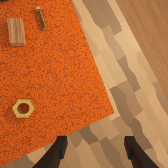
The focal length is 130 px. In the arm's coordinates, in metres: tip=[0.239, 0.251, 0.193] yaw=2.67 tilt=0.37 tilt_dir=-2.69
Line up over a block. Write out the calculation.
Block: at (16, 31)
Going straight down, the gripper lands at: (76, 106)
Error right in the image: about -0.133 m
Error up in the image: about 0.169 m
Image right, in the arm's axes = (cos(yaw), sin(yaw)) = (cos(2.67), sin(2.67)) = (-0.891, 0.454)
Image up, in the arm's axes = (-sin(yaw), cos(yaw)) = (-0.454, -0.891)
Move = error right * image right + error up * image up = -0.133 * (-0.891, 0.454) + 0.169 * (-0.454, -0.891) = (0.042, -0.211) m
Target = tip + move = (0.239, 0.251) + (0.042, -0.211) = (0.281, 0.040) m
Length of the move = sqrt(0.042^2 + (-0.211)^2) = 0.215 m
Already lined up (within 0.02 m)? 0.215 >= 0.02, so no
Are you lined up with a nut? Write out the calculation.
Nut: at (19, 110)
Going straight down, the gripper lands at: (76, 106)
Error right in the image: about -0.127 m
Error up in the image: about -0.005 m
Image right, in the arm's axes = (cos(yaw), sin(yaw)) = (cos(2.67), sin(2.67)) = (-0.891, 0.454)
Image up, in the arm's axes = (-sin(yaw), cos(yaw)) = (-0.454, -0.891)
Move = error right * image right + error up * image up = -0.127 * (-0.891, 0.454) + (-0.005) * (-0.454, -0.891) = (0.115, -0.053) m
Target = tip + move = (0.239, 0.251) + (0.115, -0.053) = (0.354, 0.198) m
Length of the move = sqrt(0.115^2 + (-0.053)^2) = 0.127 m
Lined up (within 0.02 m)? 0.127 >= 0.02, so no
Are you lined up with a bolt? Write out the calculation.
Bolt: at (40, 17)
Going straight down, the gripper lands at: (76, 106)
Error right in the image: about -0.085 m
Error up in the image: about 0.214 m
Image right, in the arm's axes = (cos(yaw), sin(yaw)) = (cos(2.67), sin(2.67)) = (-0.891, 0.454)
Image up, in the arm's axes = (-sin(yaw), cos(yaw)) = (-0.454, -0.891)
Move = error right * image right + error up * image up = -0.085 * (-0.891, 0.454) + 0.214 * (-0.454, -0.891) = (-0.021, -0.229) m
Target = tip + move = (0.239, 0.251) + (-0.021, -0.229) = (0.218, 0.022) m
Length of the move = sqrt((-0.021)^2 + (-0.229)^2) = 0.230 m
Lined up (within 0.02 m)? 0.230 >= 0.02, so no
